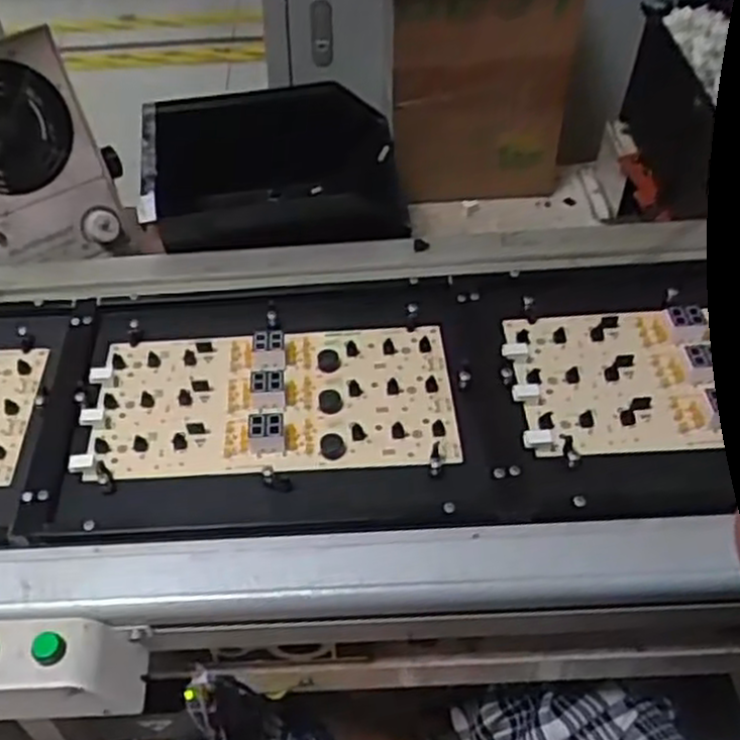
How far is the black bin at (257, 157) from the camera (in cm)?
73.6
